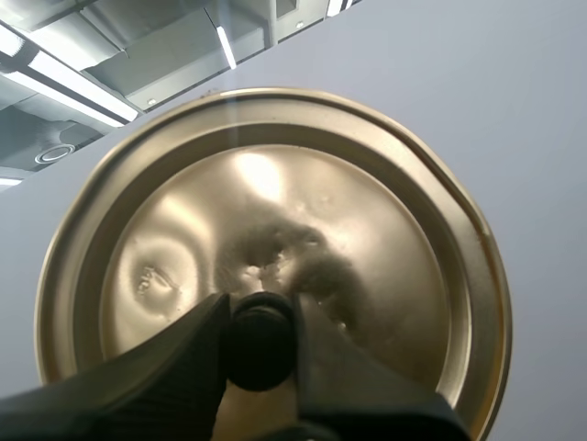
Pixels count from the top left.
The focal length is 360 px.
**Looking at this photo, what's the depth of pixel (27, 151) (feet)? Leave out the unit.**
9.9

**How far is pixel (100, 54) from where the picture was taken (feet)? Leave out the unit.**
7.2

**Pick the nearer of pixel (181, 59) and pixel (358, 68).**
pixel (358, 68)

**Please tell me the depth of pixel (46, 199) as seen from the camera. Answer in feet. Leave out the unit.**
1.1

